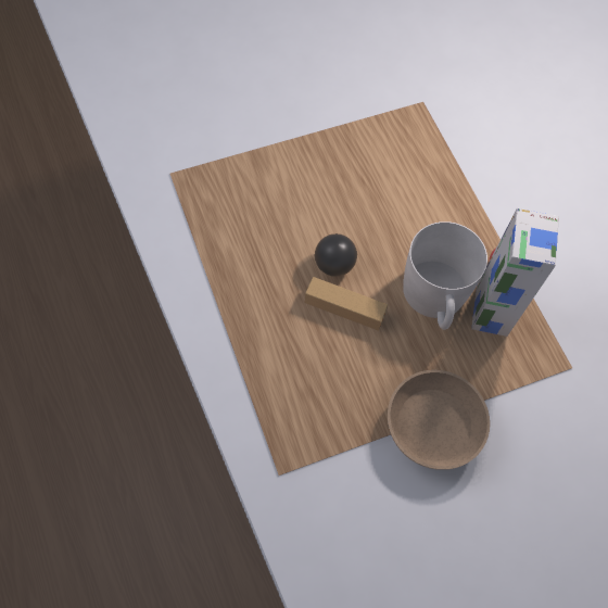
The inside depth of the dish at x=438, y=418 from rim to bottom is 3 cm.
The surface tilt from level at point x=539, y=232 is 0°.
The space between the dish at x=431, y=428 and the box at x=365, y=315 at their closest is 8 cm.
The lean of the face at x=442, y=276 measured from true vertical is 90°.
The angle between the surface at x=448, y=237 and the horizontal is 88°.
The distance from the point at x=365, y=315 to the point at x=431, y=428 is 16 cm.
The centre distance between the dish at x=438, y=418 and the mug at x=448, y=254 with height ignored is 19 cm.
